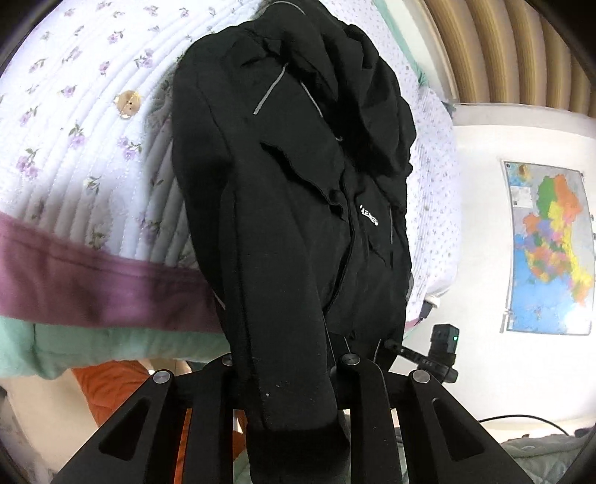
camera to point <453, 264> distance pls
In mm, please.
793 millimetres.
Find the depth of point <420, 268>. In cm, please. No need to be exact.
73 centimetres.
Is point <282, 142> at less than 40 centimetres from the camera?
Yes.
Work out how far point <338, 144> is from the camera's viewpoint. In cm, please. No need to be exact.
29 centimetres.
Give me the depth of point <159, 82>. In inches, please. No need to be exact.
4 inches.
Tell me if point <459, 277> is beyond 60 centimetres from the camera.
Yes.
